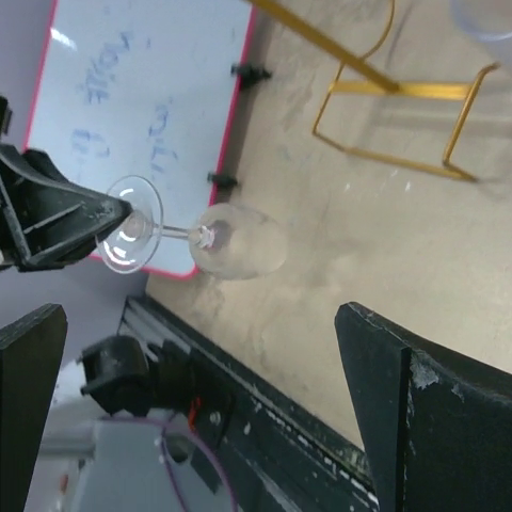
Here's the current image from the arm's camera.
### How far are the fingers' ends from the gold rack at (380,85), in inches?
12.3 inches

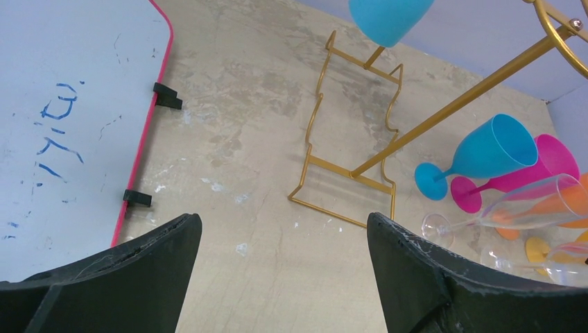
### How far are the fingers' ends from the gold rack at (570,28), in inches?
9.1 inches

